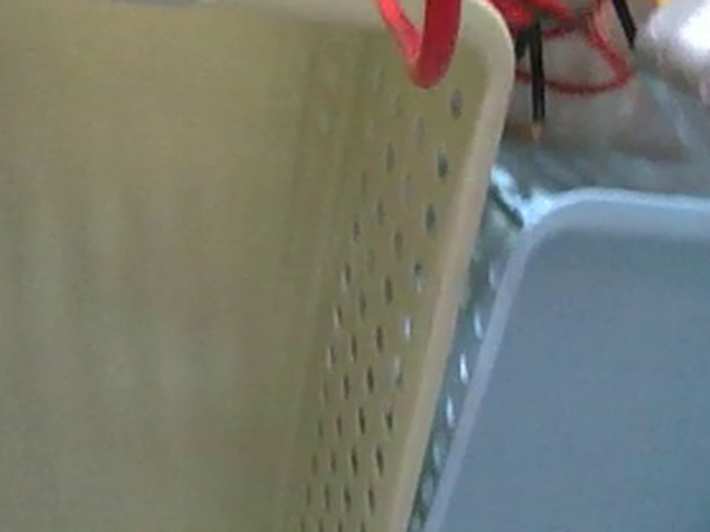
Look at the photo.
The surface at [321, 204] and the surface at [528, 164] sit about 67 millimetres from each other.
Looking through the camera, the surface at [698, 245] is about 367 millimetres away.
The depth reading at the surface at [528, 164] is 292 millimetres.
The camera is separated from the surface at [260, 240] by 318 millimetres.
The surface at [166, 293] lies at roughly 319 millimetres from the camera.
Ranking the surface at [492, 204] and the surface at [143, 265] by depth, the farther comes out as the surface at [143, 265].
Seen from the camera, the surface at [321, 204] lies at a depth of 317 millimetres.
